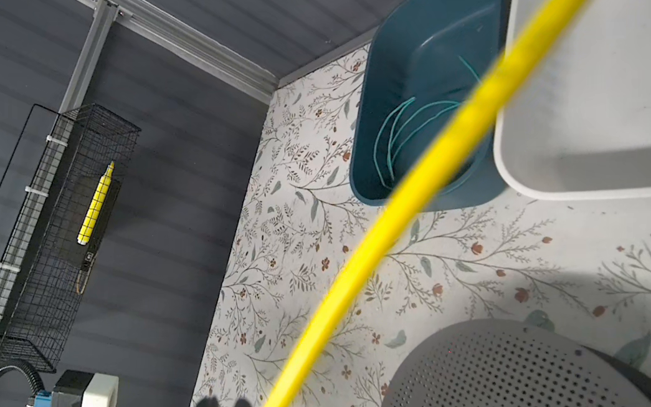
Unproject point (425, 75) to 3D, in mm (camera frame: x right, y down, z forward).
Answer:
(115, -151, 559)

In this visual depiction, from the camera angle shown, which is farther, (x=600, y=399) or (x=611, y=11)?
(x=611, y=11)

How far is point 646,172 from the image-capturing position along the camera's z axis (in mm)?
364

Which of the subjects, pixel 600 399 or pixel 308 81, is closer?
pixel 600 399

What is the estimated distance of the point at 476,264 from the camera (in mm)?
436

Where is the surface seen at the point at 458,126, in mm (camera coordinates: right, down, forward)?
(16, -9, 58)

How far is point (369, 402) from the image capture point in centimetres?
47.5

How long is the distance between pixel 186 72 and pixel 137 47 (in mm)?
109

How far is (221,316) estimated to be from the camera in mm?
761

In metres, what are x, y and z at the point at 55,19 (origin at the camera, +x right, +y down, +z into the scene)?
(-0.485, -0.313, 0.656)

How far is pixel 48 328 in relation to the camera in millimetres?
634

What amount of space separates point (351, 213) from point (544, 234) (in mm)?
235

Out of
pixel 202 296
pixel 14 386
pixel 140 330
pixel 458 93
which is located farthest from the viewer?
pixel 202 296

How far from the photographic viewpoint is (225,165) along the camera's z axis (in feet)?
2.856

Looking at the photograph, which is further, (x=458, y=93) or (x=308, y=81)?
(x=308, y=81)

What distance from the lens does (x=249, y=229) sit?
780 mm

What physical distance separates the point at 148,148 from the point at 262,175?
23.0cm

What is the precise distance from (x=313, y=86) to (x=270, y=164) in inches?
6.17

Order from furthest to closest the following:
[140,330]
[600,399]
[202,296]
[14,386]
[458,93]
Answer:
[202,296] → [140,330] → [14,386] → [458,93] → [600,399]

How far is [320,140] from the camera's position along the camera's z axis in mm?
697

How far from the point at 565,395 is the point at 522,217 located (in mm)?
160

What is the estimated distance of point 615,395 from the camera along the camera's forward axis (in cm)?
27.9

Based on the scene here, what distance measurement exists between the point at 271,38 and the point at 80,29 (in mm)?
361
